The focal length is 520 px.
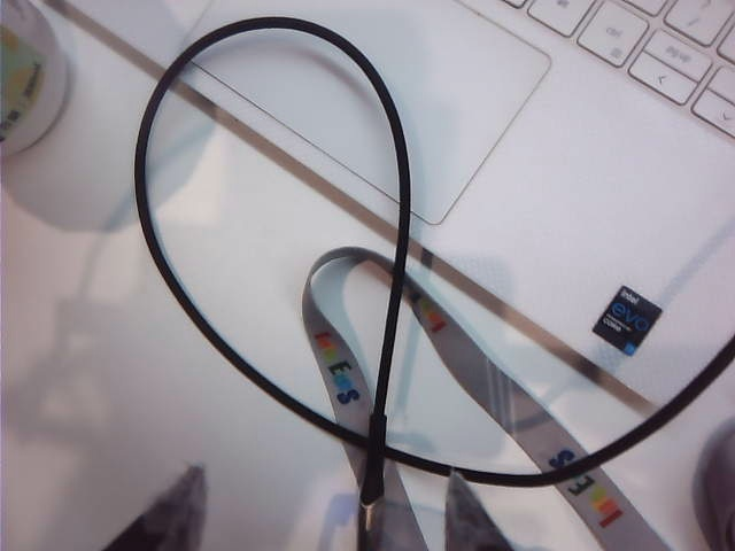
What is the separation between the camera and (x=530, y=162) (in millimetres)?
172

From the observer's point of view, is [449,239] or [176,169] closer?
[449,239]

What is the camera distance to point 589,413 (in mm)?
169

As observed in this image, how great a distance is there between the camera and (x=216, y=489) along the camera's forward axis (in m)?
0.183

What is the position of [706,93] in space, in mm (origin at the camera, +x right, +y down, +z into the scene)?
(105, -57, 166)

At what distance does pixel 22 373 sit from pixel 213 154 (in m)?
0.109

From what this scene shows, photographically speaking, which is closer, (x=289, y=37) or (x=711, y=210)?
(x=711, y=210)

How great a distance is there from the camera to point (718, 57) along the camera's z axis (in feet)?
0.546

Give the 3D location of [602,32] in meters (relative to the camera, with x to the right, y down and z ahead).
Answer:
(0.075, -0.079, 0.172)

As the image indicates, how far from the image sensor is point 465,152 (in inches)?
6.88

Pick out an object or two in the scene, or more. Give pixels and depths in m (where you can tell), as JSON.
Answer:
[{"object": "thin black cable", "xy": [403, 172]}, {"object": "grey lanyard", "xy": [333, 366], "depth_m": 0.179}, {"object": "charger plug", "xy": [371, 507], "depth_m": 0.171}]

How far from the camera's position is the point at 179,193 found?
0.194 meters

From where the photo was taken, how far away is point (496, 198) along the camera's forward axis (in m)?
0.172

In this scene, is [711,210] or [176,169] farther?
[176,169]

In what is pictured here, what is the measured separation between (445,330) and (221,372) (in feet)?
0.265

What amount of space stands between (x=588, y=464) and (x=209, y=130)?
174 millimetres

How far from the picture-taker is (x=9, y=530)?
0.191m
